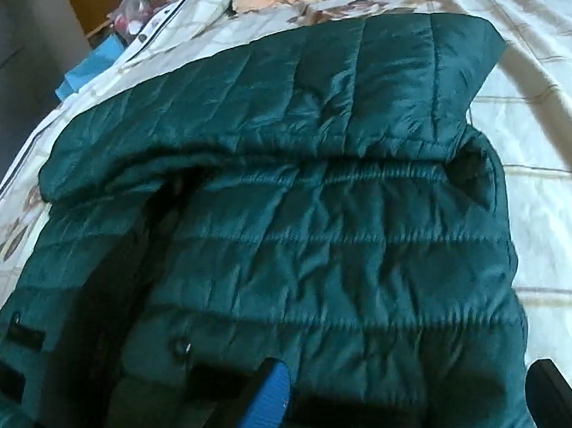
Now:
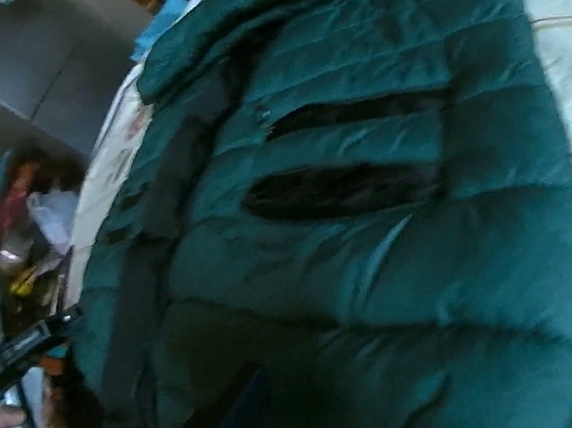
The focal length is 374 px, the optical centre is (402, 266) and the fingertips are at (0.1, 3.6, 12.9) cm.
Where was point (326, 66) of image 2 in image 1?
[269, 307]
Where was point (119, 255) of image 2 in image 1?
out of view
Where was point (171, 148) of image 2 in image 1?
[72, 313]
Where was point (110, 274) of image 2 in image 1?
out of view
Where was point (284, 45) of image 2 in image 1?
[213, 224]
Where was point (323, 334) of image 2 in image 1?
out of view
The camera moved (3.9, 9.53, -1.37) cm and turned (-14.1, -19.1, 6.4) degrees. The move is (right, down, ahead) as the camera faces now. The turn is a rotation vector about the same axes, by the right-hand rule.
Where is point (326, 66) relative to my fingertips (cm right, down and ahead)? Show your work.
Same point in image 1: (269, 307)
Lens distortion: too large to triangulate
Depth by eye: about 19.0 cm
Right of the camera: about -4.4 cm
Down from the camera: about -11.6 cm
Offset = (right, down, depth) - fingertips = (-4.4, -11.6, 19.0) - (0.1, 3.6, 12.9) = (-4.5, -15.2, 6.1) cm
Between the fingers? no
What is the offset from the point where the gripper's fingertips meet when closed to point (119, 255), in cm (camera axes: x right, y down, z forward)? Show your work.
Same point in image 1: out of view, so can't triangulate
Depth by eye: about 21.9 cm
Right of the camera: about -21.0 cm
Down from the camera: about -0.8 cm
Offset = (right, down, depth) - fingertips = (-21.0, -0.8, 21.9) - (0.1, 3.6, 12.9) = (-21.1, -4.4, 9.0) cm
Between the fingers? no
